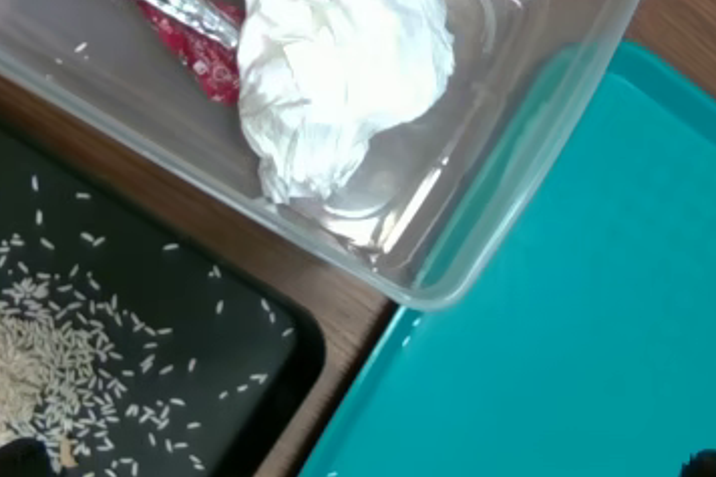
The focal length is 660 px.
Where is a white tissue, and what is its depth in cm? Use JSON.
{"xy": [348, 41], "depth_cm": 29.4}
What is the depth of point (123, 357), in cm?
32.8
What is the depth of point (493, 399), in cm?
36.9
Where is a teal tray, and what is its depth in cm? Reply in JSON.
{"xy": [692, 314], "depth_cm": 39.0}
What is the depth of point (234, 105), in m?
0.32
